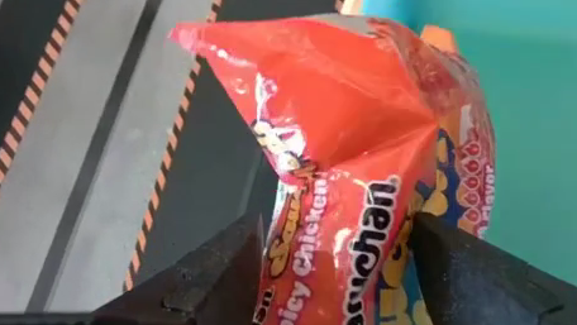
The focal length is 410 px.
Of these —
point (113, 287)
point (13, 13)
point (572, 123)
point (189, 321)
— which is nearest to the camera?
point (189, 321)

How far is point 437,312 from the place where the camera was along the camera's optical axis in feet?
0.29

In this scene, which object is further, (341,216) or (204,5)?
(204,5)

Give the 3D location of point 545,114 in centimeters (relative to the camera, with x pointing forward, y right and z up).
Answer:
(18.0, 11.6, 2.2)

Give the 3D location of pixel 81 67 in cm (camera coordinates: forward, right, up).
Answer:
(163.9, -82.1, 37.7)

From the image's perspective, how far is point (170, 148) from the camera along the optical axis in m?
1.35

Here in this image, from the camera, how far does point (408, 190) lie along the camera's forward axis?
3.79 inches

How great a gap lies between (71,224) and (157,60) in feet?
2.17

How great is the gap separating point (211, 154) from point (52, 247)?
706 millimetres

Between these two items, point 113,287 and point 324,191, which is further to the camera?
point 113,287

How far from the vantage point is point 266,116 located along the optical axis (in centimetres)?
9.9

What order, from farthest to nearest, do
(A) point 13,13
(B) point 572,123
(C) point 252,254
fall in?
(A) point 13,13
(B) point 572,123
(C) point 252,254

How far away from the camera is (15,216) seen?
62.05 inches

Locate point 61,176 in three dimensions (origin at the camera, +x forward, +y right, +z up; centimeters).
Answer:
(154.1, -84.4, -5.2)

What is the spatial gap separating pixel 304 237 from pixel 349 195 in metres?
0.01

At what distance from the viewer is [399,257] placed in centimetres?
10.0

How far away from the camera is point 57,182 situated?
154.0 cm

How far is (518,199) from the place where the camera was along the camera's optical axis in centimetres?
17.6

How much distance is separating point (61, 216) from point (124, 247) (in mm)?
321

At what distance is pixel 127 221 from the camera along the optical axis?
1378 millimetres

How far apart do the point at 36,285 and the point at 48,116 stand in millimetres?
643

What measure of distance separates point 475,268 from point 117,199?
1.48 m

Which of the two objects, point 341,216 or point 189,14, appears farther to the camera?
point 189,14
